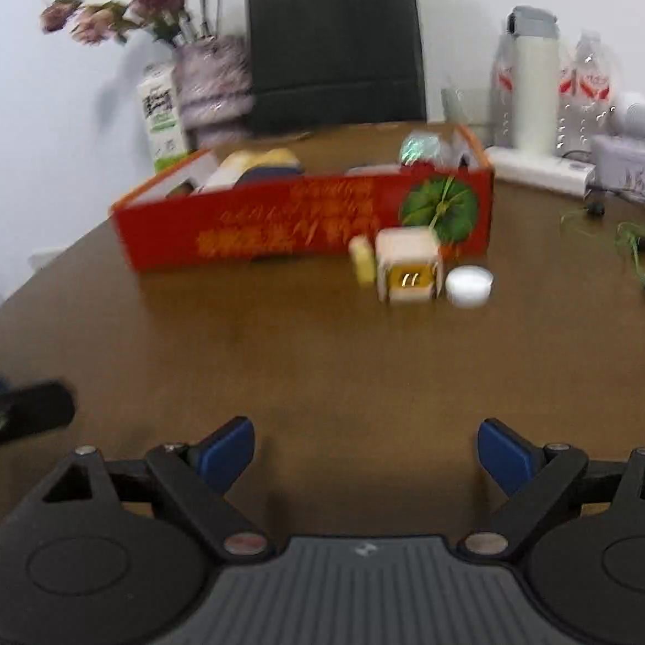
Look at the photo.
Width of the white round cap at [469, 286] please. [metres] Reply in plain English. Edge to edge, the white round cap at [469, 286] spans 0.031 m.
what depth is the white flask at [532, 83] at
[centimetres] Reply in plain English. The distance from the camera to the white flask at [532, 83] is 43.3 cm.
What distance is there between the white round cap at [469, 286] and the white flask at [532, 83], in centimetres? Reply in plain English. In the real scene, the white round cap at [469, 286] and the white flask at [532, 83] are separated by 36.7 cm, point to point.
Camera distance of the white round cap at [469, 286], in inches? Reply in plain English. The white round cap at [469, 286] has a depth from the camera of 10.1 in.
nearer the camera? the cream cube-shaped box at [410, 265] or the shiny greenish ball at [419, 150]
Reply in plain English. Between the cream cube-shaped box at [410, 265] and the shiny greenish ball at [419, 150], the one that comes first in depth is the cream cube-shaped box.
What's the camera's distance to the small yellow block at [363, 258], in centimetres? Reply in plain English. From where the picture was taken, the small yellow block at [363, 258] is about 28.2 cm away.
